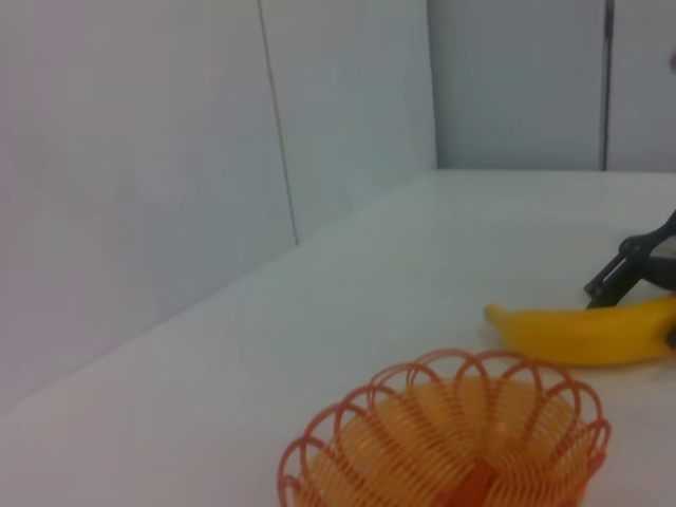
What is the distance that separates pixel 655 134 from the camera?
0.846 metres

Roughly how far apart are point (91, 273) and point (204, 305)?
0.409 ft

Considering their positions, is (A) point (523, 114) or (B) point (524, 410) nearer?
(B) point (524, 410)

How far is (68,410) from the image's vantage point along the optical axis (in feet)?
1.572

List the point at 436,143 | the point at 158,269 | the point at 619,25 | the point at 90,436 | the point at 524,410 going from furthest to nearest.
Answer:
the point at 436,143 → the point at 619,25 → the point at 158,269 → the point at 90,436 → the point at 524,410

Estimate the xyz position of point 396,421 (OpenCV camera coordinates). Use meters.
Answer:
(0.035, 0.088, 0.342)

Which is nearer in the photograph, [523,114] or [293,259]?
[293,259]

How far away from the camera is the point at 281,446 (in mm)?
400

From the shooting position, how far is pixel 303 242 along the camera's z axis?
2.520ft

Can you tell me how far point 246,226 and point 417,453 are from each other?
0.397 m

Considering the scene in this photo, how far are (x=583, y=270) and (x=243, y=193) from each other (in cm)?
34.1

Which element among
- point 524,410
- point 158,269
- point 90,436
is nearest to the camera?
point 524,410

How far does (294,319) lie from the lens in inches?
22.55

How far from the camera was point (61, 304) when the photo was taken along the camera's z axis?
0.520 m

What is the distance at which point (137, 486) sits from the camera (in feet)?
1.259

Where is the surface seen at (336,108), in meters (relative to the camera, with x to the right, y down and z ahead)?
(0.007, -0.182, 0.791)

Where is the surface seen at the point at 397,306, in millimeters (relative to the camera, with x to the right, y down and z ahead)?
(59, 44, 566)

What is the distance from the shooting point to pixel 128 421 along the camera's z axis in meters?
0.452

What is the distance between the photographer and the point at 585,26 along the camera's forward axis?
848 mm

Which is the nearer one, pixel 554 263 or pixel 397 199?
pixel 554 263

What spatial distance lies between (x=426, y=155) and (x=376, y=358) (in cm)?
57.3

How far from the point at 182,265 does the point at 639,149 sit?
0.622m

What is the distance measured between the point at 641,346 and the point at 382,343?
18.2 cm
